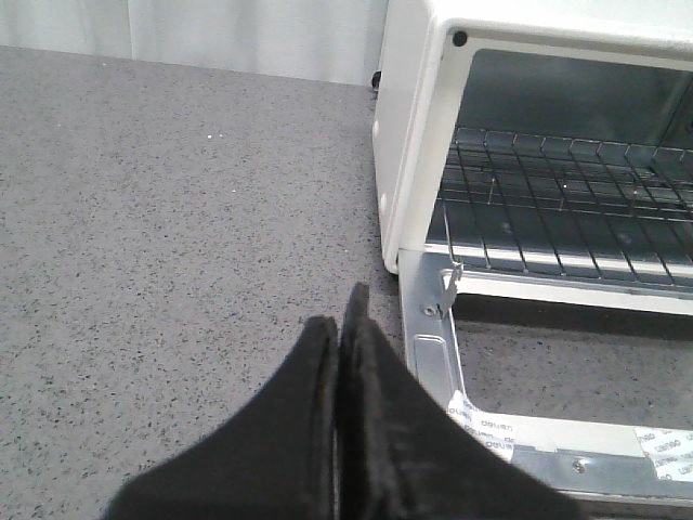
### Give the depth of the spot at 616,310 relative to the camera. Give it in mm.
roughly 403mm

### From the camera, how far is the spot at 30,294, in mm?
roughly 360mm

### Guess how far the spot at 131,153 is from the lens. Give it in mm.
roughly 510mm

